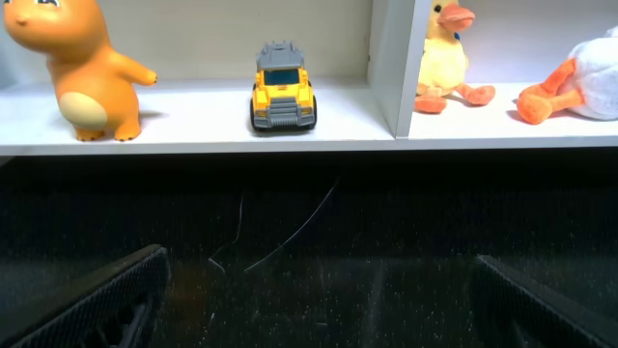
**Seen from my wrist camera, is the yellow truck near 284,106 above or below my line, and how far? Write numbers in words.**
Up by three millimetres.

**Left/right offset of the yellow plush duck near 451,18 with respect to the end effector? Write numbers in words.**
Right by one hundred thirty-four millimetres.

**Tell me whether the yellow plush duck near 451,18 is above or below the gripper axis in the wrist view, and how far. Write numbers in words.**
Up by seventy-five millimetres.

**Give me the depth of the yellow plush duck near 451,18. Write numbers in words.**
Three hundred eighteen millimetres.

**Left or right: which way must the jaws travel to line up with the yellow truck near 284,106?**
Left.

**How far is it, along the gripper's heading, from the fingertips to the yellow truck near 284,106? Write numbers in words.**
Two hundred eight millimetres.

